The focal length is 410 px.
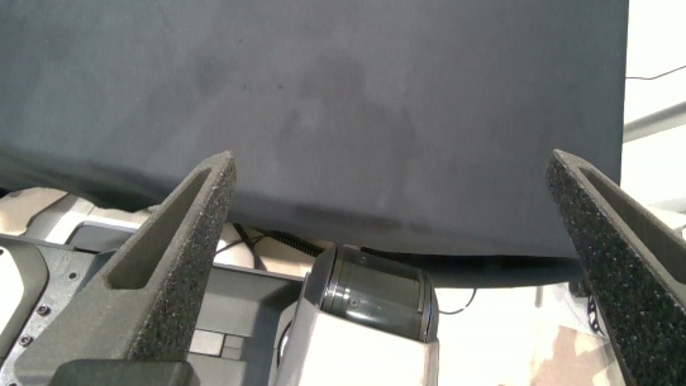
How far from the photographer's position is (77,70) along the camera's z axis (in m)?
0.366

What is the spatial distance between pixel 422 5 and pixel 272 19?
6.05 inches

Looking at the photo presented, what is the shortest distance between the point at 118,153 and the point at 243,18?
6.69 inches

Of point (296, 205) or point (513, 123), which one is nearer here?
point (296, 205)

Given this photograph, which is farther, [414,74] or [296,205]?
[414,74]

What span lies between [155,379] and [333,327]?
17.5 cm

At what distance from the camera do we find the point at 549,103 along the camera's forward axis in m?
0.421

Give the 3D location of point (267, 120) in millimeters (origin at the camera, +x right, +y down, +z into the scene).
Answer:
(-70, -67, 382)

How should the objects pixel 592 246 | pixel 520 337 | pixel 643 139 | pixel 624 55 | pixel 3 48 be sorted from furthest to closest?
1. pixel 520 337
2. pixel 643 139
3. pixel 624 55
4. pixel 3 48
5. pixel 592 246

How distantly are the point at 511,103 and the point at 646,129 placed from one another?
2.211 ft

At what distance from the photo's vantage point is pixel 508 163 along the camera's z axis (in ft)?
1.336

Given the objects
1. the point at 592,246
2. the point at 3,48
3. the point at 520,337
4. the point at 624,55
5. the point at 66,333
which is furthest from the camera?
the point at 520,337

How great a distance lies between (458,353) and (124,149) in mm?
1043

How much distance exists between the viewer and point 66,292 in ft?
1.239

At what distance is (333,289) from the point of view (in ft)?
0.791

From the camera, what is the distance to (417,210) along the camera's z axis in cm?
39.0

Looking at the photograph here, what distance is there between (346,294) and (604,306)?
15.9 cm

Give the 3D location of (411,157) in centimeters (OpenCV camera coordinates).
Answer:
(6.7, -3.4, 39.6)

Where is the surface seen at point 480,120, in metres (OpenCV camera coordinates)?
(0.139, -0.073, 0.409)

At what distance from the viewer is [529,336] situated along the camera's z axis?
117.1 cm

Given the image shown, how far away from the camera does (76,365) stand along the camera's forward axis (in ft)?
0.216

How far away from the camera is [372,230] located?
1.330 feet

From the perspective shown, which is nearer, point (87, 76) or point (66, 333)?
point (66, 333)
